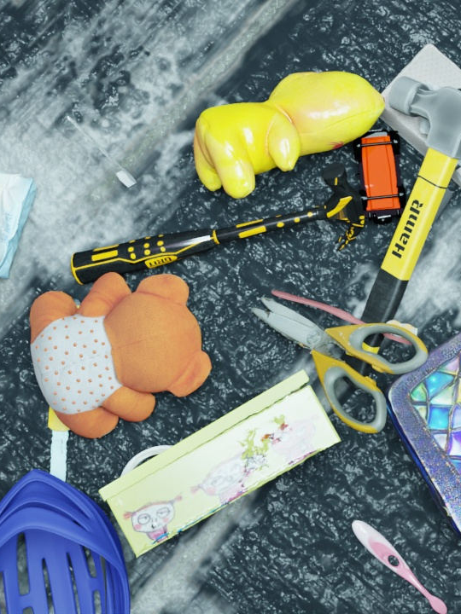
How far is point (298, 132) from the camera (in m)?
0.769
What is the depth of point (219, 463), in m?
0.737
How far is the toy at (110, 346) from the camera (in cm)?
81.3
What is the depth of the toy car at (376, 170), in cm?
85.6
